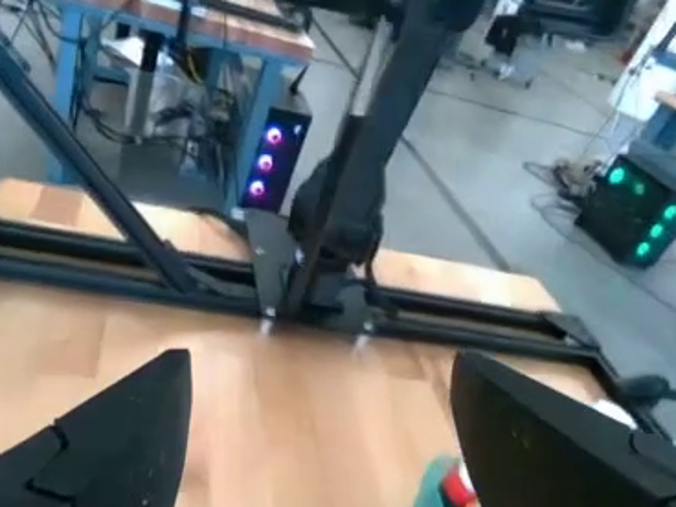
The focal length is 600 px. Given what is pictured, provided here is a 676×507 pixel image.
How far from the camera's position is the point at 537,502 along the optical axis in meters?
0.081

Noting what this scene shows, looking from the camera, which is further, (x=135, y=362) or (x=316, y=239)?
(x=316, y=239)

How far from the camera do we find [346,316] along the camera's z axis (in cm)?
62.9

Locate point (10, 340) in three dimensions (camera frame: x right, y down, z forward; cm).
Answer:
(-27.3, 7.3, 46.8)

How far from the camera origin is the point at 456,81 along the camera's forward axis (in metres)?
5.754

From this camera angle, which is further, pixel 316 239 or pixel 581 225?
pixel 581 225

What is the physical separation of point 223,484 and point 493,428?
386mm

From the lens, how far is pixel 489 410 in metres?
0.093

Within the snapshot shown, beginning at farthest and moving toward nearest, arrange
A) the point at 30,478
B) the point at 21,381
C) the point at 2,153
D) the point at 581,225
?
the point at 581,225 > the point at 2,153 > the point at 21,381 > the point at 30,478

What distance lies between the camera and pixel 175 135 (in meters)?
2.549

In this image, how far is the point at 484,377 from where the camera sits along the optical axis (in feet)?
0.315

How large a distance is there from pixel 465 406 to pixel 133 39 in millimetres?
3585

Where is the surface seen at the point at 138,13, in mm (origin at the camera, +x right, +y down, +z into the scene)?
(-527, -633, 1545)

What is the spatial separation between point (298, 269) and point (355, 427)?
165 mm

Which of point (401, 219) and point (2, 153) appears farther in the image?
point (401, 219)

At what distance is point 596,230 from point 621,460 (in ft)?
12.788

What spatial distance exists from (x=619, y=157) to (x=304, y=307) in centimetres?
349.4

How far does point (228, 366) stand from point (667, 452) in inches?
19.42

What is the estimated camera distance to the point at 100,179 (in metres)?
0.491

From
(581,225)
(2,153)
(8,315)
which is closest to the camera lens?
(8,315)

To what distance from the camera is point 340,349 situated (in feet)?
2.021

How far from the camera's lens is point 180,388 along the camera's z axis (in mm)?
90

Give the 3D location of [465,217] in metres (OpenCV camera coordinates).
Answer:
(0.676, -0.190, 3.321)
